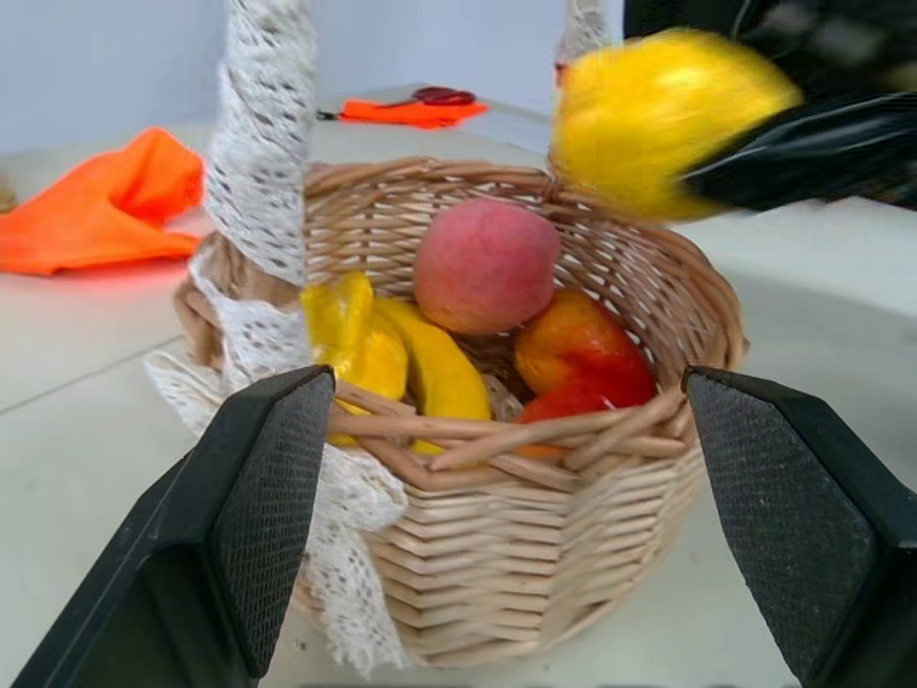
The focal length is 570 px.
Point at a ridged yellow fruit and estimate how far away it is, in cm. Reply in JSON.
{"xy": [654, 103], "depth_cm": 12.7}
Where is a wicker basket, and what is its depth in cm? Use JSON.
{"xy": [513, 551], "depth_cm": 14.7}
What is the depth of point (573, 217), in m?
0.273
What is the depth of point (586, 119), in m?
0.132
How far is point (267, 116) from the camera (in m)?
0.100
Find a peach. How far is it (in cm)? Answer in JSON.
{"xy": [489, 254], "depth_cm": 24.5}
